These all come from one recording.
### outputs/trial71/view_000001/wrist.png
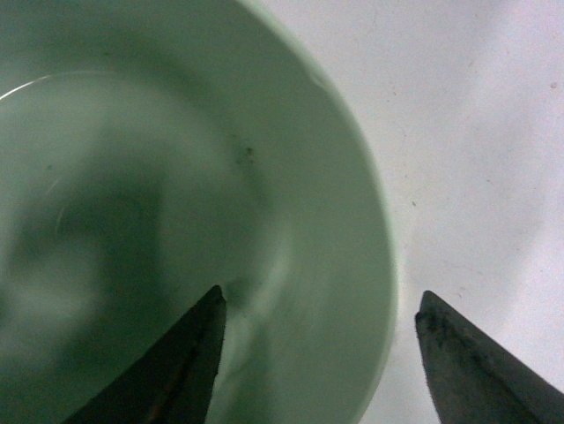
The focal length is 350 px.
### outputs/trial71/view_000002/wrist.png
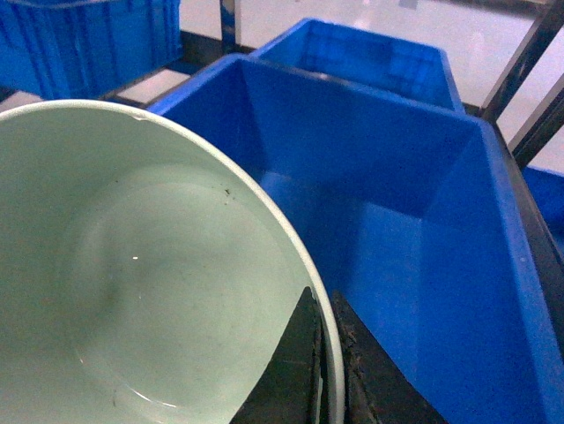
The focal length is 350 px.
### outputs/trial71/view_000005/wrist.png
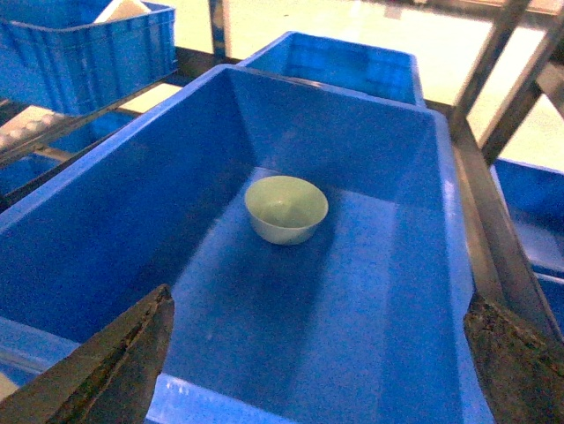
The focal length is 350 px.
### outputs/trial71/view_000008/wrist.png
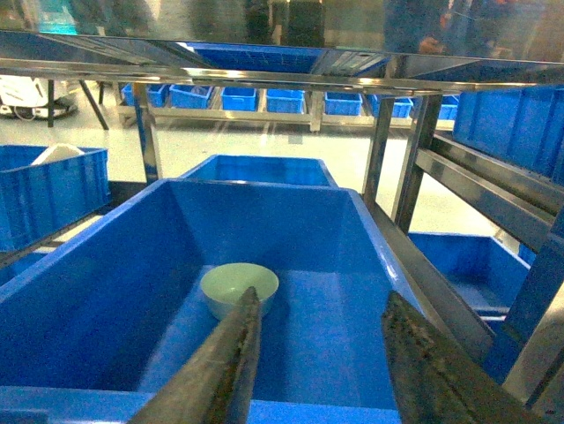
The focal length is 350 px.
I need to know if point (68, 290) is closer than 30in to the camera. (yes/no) Yes
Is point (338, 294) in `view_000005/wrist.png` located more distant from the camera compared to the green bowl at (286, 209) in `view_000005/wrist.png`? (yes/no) No
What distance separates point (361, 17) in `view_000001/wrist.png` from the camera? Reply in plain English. The depth of point (361, 17) in `view_000001/wrist.png` is 4.3in.
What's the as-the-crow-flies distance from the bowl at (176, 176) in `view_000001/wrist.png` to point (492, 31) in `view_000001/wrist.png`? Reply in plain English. Going straight from the bowl at (176, 176) in `view_000001/wrist.png` to point (492, 31) in `view_000001/wrist.png` covers 4.4in.
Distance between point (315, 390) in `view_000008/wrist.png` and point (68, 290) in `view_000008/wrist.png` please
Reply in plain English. A straight line from point (315, 390) in `view_000008/wrist.png` to point (68, 290) in `view_000008/wrist.png` would be 11.5in long.
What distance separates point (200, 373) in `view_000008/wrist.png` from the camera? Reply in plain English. The camera is separated from point (200, 373) in `view_000008/wrist.png` by 2.6in.
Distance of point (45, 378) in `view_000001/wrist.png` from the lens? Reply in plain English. Looking through the camera, point (45, 378) in `view_000001/wrist.png` is about 4.1in away.
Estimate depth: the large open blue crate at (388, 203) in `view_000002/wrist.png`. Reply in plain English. The estimated depth of the large open blue crate at (388, 203) in `view_000002/wrist.png` from the camera is 21.4in.
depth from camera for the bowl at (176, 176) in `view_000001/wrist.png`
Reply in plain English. The bowl at (176, 176) in `view_000001/wrist.png` lies at roughly 4.1in from the camera.
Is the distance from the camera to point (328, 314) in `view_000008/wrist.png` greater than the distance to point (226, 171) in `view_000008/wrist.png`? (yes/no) No
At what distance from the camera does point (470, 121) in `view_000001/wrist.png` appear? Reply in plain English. Point (470, 121) in `view_000001/wrist.png` sits 4.5in from the camera.
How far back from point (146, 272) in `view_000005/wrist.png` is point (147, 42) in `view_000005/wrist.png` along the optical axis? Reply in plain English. Behind point (146, 272) in `view_000005/wrist.png`, at a greater camera distance, sits point (147, 42) in `view_000005/wrist.png`, by 16.6in.
